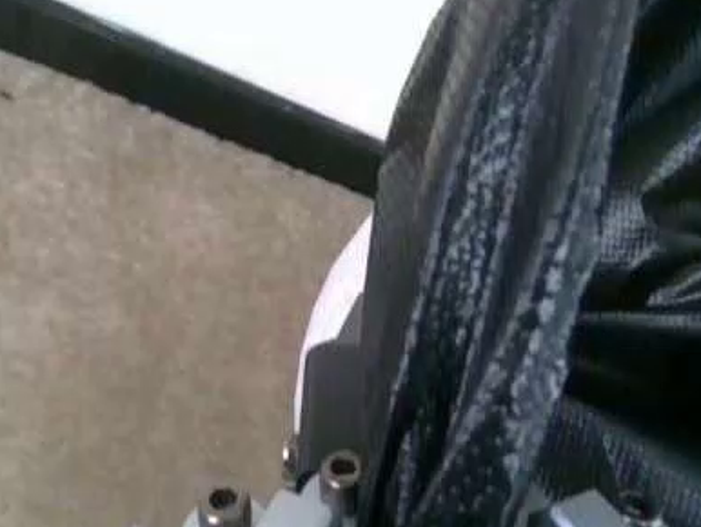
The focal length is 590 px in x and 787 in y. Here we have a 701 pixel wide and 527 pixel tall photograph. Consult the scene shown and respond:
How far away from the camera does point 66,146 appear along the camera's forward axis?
1.462 ft

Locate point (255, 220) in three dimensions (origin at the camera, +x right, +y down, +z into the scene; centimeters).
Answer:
(-8.1, -2.6, 50.1)

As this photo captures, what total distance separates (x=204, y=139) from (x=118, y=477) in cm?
22.7

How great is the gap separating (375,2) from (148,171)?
20.1 cm

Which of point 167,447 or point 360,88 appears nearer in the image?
point 167,447

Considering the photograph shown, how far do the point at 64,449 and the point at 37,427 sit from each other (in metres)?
0.02

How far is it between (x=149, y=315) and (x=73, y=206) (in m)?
0.08

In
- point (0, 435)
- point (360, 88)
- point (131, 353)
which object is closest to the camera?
point (0, 435)

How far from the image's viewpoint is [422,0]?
1.422 feet

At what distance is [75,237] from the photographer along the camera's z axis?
423mm

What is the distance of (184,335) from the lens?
1.428 feet

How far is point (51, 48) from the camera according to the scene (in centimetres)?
45.0

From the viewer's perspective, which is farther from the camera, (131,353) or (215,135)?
(215,135)

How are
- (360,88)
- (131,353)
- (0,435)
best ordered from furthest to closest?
(360,88) → (131,353) → (0,435)

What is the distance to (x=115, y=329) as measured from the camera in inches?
16.24

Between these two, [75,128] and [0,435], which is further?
[75,128]

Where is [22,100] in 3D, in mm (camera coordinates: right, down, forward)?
(-247, -91, 443)

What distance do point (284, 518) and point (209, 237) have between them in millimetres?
409

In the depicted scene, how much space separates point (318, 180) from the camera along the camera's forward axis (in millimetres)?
550

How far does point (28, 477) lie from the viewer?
1.158 ft

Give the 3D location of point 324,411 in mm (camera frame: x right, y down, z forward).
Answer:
(-5, 22, 113)

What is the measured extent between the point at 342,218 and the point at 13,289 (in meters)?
0.27

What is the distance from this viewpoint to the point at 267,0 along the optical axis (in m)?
0.43
